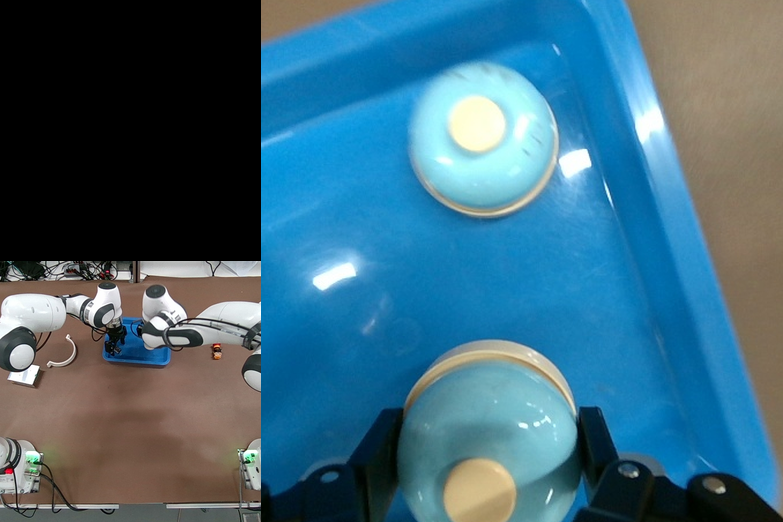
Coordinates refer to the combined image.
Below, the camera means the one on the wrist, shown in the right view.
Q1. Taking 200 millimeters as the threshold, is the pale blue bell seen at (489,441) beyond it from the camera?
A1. No

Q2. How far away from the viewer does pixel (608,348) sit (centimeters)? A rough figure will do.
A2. 21 centimeters

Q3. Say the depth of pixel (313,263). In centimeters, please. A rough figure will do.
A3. 21 centimeters

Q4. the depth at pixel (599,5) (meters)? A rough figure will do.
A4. 0.18 meters

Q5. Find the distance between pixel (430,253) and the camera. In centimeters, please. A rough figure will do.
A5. 21 centimeters

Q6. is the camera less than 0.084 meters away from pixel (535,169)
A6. No

